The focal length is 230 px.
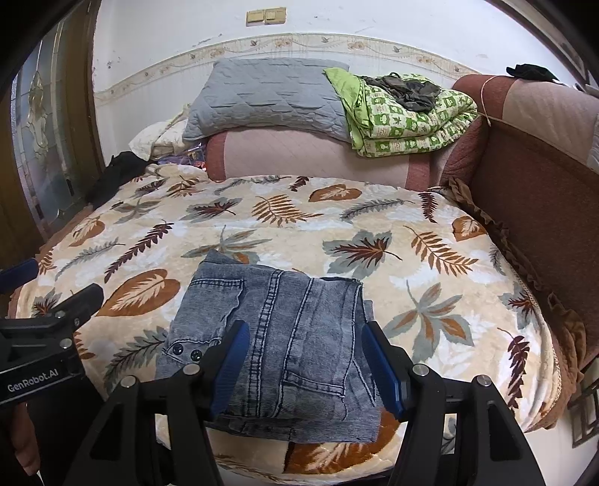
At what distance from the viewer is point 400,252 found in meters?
0.43

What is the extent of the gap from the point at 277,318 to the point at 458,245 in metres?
0.46

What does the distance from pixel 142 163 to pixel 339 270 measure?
0.90 meters

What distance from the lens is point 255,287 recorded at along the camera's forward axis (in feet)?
0.93

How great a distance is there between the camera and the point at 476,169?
2.013 feet

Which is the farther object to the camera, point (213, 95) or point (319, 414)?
point (213, 95)

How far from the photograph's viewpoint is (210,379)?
7.0cm

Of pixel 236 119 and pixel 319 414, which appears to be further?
pixel 236 119

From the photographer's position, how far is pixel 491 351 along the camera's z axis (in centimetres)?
24.3

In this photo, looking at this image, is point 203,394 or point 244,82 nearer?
point 203,394

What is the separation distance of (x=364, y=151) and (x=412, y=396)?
68.6 cm

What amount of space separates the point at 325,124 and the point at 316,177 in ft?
0.60

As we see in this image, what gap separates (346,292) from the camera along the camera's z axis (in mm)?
292

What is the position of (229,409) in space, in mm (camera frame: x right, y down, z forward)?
(-65, 129, 167)

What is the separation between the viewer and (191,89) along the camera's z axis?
75.5 cm

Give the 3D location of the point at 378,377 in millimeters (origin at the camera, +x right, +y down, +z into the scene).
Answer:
(32, 49, 87)

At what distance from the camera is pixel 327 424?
184 millimetres
